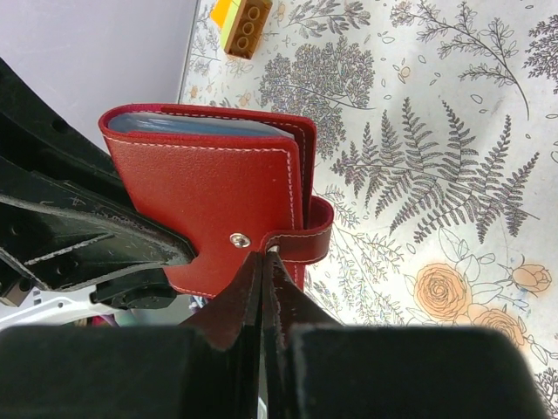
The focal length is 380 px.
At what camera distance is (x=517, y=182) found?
225mm

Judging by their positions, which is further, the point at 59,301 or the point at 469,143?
the point at 59,301

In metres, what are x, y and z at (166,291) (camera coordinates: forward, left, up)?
(0.415, 0.126, -0.091)

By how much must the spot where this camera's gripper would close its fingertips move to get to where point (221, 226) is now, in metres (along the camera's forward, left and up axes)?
(0.005, 0.017, 0.013)

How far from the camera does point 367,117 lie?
30.7cm

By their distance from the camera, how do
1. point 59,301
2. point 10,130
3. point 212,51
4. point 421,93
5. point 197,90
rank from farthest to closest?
point 197,90
point 212,51
point 59,301
point 421,93
point 10,130

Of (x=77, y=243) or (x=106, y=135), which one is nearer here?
(x=106, y=135)

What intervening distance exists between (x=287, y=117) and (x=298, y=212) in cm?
3.4

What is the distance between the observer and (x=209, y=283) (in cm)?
18.6

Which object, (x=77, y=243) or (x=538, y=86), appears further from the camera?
(x=538, y=86)

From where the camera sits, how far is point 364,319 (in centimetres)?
31.3

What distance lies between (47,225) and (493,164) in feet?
0.822

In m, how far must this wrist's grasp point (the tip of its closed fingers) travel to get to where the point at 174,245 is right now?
0.041

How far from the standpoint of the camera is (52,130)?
0.553ft

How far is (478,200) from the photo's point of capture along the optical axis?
0.795ft

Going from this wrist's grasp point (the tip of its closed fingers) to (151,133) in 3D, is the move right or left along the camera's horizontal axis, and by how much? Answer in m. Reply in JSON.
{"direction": "left", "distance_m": 0.038}

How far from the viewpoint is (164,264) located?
6.84 inches

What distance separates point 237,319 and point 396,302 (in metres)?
0.236

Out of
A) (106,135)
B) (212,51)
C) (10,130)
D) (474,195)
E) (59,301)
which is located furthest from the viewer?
(212,51)

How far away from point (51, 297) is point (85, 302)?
39 millimetres

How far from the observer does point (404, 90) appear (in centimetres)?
28.2

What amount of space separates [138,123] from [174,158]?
1.9 centimetres

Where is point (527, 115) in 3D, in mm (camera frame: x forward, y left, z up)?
(220, -143, 54)

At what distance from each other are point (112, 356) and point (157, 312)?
639 millimetres

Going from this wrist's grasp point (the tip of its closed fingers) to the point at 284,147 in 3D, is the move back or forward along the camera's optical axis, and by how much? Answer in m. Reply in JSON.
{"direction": "back", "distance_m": 0.031}

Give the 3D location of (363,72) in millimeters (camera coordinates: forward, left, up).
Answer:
(309, -68, 112)

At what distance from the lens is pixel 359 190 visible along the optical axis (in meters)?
0.315
